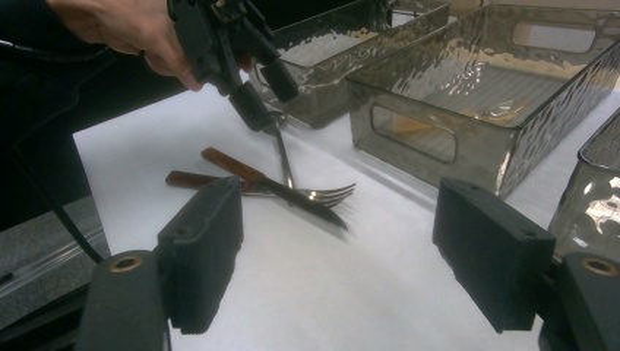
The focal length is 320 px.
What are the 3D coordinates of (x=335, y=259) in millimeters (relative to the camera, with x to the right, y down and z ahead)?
(19, 61, 233)

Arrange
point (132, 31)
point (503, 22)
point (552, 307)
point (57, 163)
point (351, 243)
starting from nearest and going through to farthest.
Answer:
point (552, 307), point (351, 243), point (132, 31), point (503, 22), point (57, 163)

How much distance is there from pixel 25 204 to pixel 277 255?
1.423 meters

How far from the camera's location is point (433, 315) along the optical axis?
19.1 cm

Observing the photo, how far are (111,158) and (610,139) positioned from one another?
0.487 m

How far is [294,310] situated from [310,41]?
412mm

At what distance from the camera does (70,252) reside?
3.897 ft

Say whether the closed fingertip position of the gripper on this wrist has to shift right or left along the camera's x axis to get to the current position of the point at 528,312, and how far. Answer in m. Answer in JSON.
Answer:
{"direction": "right", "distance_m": 0.040}

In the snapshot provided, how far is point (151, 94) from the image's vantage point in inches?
45.67

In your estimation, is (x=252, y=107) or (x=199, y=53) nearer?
(x=199, y=53)

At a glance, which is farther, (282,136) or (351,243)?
(282,136)

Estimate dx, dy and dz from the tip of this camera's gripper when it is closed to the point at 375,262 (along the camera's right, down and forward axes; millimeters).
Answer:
(38, 55, 113)

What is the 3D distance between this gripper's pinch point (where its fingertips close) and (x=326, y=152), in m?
0.227

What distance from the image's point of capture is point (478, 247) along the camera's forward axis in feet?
0.261

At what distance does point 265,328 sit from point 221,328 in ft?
0.097

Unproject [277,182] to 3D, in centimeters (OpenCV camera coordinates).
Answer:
(-3.0, 0.6, 30.0)

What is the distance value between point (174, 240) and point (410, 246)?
0.651ft

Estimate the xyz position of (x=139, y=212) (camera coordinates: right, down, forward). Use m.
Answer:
(-0.166, 0.036, 0.309)

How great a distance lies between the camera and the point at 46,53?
10.71 inches

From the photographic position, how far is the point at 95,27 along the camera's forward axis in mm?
273

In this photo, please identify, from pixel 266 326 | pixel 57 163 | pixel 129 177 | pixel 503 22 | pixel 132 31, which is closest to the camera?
pixel 266 326

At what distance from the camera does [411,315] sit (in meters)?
0.194

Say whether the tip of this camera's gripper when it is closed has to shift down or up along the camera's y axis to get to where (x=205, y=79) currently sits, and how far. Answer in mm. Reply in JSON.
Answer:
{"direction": "up", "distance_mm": 81}

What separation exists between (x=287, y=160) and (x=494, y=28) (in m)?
0.322

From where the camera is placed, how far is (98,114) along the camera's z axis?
113.2 centimetres

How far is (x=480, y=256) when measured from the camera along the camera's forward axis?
79mm

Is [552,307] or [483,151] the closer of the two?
[552,307]
